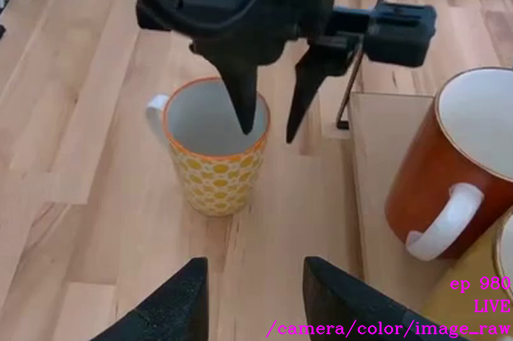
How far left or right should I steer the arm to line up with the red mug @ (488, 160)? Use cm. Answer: Approximately 13.9 cm to the right.
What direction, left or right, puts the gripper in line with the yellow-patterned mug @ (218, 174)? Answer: Left!
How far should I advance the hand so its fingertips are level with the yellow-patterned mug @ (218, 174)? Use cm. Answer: 21.4 cm forward.
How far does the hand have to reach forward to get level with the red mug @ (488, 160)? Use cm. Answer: I'd say 12.9 cm.
